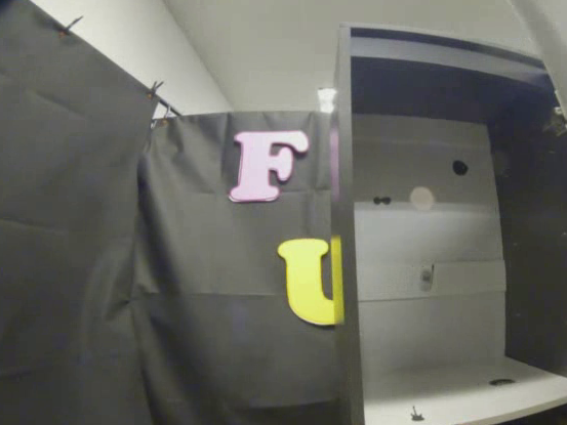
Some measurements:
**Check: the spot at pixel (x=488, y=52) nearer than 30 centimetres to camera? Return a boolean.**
false

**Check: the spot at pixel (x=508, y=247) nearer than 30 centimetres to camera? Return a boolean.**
false

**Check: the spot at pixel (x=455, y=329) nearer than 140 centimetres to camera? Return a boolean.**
true

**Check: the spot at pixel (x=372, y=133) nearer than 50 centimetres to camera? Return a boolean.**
false

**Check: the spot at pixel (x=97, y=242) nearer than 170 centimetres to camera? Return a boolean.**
true

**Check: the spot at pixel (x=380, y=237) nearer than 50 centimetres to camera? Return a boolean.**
false

